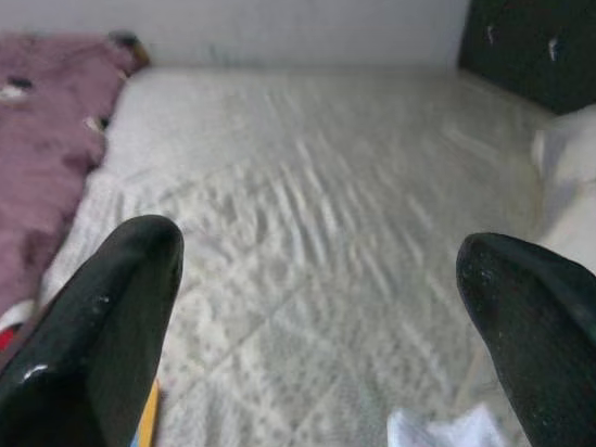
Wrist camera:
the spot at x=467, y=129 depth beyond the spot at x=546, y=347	963 mm
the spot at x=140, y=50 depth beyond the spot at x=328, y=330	804 mm
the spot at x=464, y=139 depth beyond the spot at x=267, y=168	186 mm
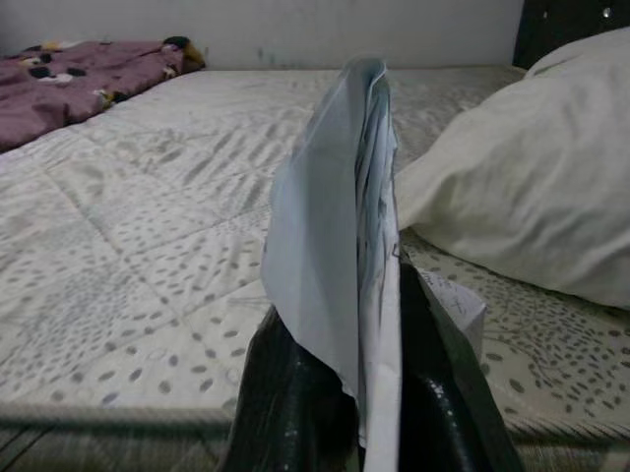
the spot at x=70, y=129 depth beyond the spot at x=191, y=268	411 mm
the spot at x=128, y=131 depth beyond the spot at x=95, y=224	308 mm
